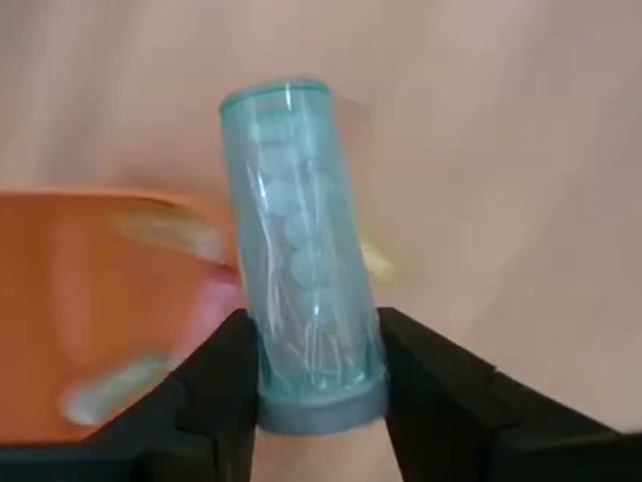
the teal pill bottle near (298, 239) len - 64 mm.
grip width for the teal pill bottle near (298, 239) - 23 mm.
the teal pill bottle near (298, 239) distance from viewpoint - 91 mm.
